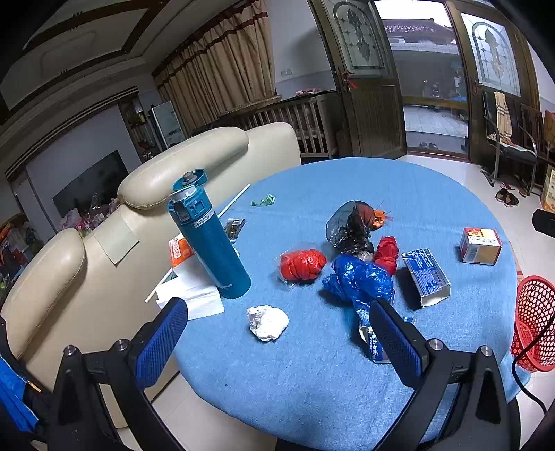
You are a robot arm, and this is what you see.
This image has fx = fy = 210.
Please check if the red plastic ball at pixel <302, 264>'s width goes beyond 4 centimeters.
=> yes
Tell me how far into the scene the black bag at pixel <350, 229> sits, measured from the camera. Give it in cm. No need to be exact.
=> Estimated at 36 centimeters.
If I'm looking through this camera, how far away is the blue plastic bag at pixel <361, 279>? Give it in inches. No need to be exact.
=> The depth is 11 inches.
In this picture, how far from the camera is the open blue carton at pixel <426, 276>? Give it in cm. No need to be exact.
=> 26 centimeters from the camera.
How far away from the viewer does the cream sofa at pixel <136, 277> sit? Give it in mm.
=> It's about 536 millimeters away.
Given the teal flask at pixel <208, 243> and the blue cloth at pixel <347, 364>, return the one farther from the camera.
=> It would be the teal flask.
